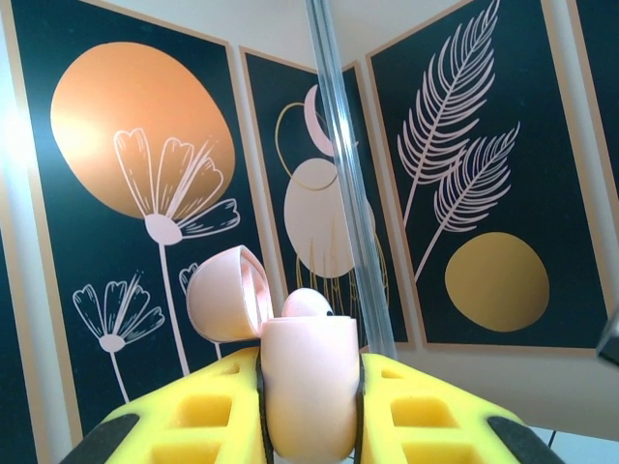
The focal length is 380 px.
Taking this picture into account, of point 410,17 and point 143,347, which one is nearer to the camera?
point 143,347

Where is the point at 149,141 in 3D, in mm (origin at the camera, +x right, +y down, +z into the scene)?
(-224, -131, 539)

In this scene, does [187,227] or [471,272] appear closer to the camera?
[187,227]

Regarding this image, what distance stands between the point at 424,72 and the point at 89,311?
691mm

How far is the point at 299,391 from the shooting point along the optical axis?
2.89 inches

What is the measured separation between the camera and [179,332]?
1.729ft

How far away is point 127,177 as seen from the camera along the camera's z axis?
50.8 cm

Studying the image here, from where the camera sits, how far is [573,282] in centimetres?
60.7

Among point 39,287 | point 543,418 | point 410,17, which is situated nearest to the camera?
point 39,287

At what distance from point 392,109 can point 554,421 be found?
63.8 cm

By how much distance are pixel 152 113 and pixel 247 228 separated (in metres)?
0.23

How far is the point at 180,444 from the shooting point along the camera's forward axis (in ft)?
0.20

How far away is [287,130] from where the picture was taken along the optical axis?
75.6cm

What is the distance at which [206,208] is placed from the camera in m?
0.59

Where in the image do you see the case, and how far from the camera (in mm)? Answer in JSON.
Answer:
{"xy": [309, 396], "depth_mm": 73}

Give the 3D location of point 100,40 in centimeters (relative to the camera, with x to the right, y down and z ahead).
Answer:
(-28.0, -26.2, 51.1)

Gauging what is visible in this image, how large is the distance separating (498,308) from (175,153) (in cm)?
61.0

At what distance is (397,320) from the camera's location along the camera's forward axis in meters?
0.83
